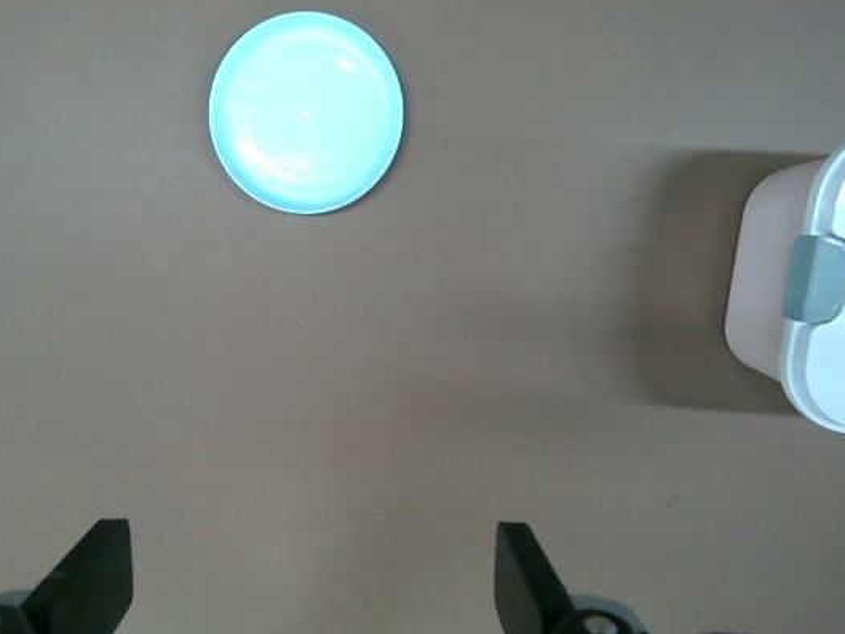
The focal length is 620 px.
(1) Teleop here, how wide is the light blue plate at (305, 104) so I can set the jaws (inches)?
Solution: 7.3 in, roughly.
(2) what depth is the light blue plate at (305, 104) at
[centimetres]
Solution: Maybe 59.7 cm.
